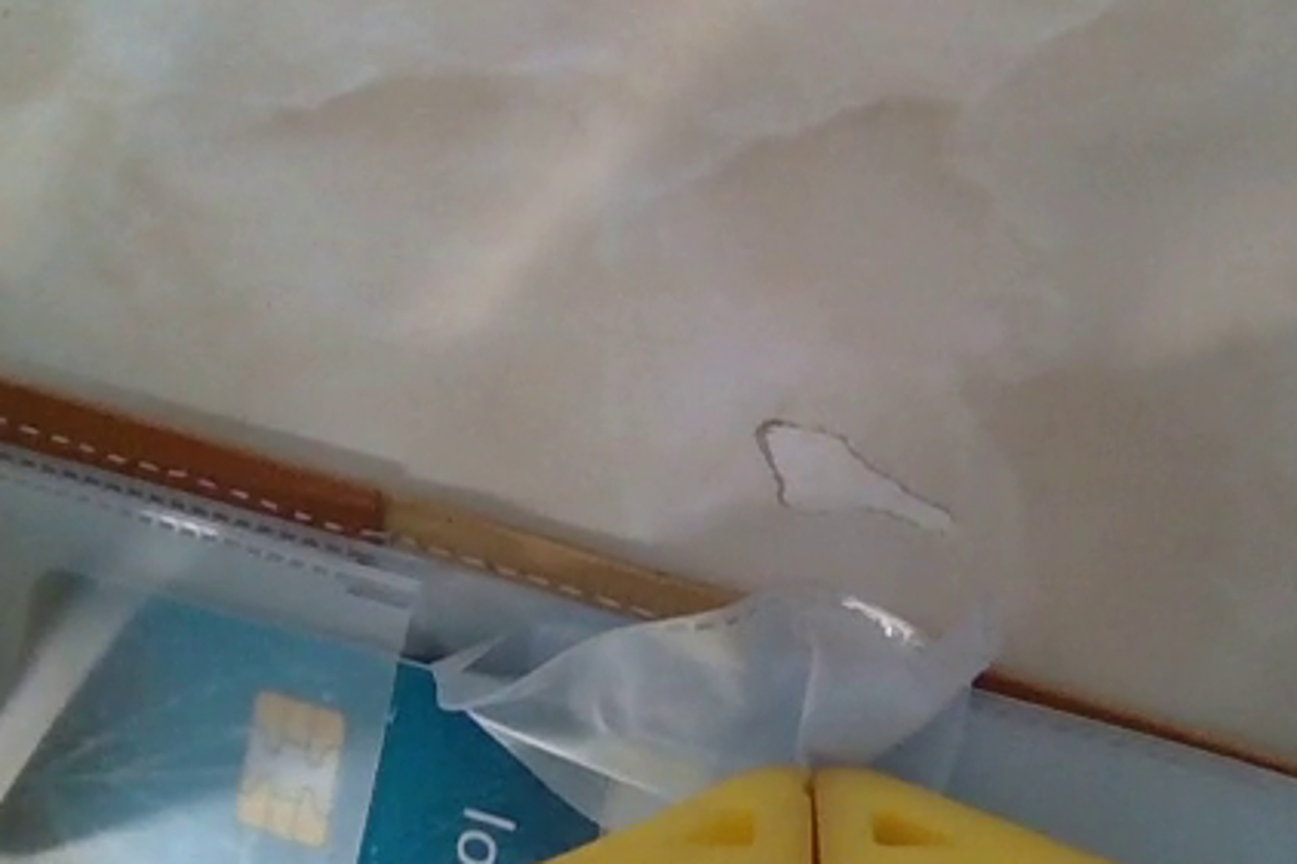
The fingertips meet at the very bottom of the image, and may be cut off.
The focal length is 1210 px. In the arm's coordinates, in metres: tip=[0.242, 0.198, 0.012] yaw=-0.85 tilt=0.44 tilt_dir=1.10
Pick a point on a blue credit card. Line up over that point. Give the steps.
Blue credit card: at (465, 816)
Where the gripper would land: (823, 800)
Error right in the picture ≈ -0.026 m
Error up in the picture ≈ 0.002 m
Picture right, in the arm's axes = (cos(yaw), sin(yaw)) = (cos(-0.85), sin(-0.85)) = (0.660, -0.751)
Picture up, in the arm's axes = (-sin(yaw), cos(yaw)) = (0.751, 0.660)
Move = error right × picture right + error up × picture up = -0.026 × (0.660, -0.751) + 0.002 × (0.751, 0.660) = (-0.016, 0.021) m
New position = tip + move = (0.242, 0.198) + (-0.016, 0.021) = (0.226, 0.219) m
Length of the move = √((-0.016)² + 0.021²) = 0.026 m
Already lined up (within 0.02 m)? 0.026 ≥ 0.02, so no
